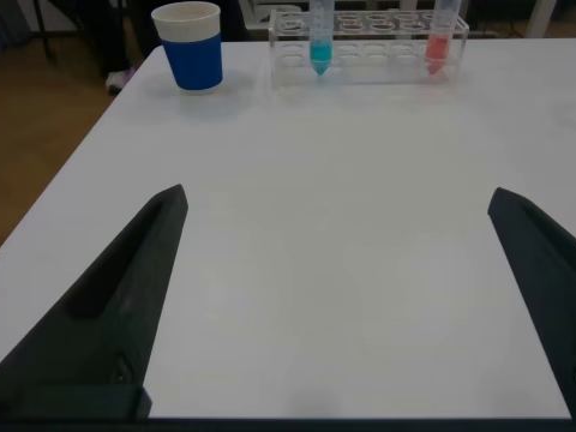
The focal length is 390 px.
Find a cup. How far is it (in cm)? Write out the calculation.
Pixel: (187, 23)
Endpoints: (164, 48), (220, 46)
Span in pixels = √((220 - 164)² + (48 - 46)²) = 56 px
Actual span ≈ 6.2 cm
Depth = focal length · actual span / span in pixels = 390 · 6.2 / 56 = 43.2 cm
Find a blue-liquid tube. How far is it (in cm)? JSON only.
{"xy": [323, 31], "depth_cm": 45.5}
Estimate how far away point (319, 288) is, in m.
0.273
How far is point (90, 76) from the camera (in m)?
2.236
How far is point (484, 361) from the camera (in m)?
0.233
